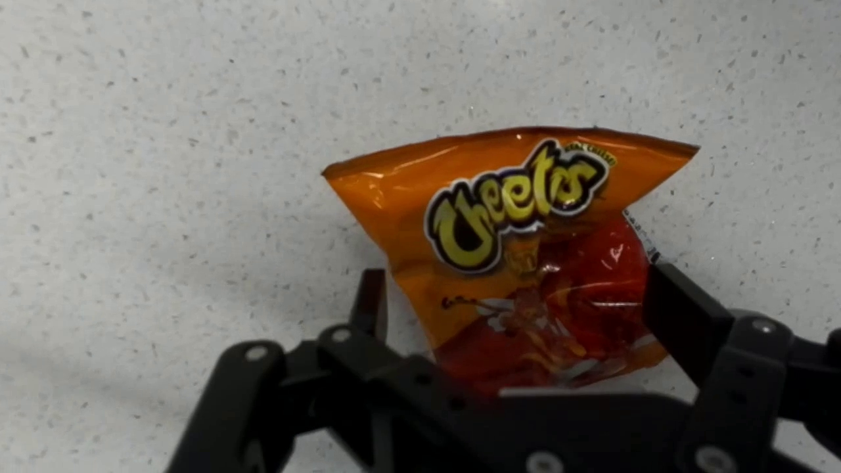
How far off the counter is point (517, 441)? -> 130 mm
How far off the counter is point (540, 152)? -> 41 mm
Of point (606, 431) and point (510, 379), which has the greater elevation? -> point (606, 431)
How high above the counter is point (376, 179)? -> 23 mm
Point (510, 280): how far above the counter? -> 34 mm
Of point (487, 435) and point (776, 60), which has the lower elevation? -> point (776, 60)
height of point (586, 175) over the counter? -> 44 mm
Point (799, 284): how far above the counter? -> 0 mm
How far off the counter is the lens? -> 191 mm
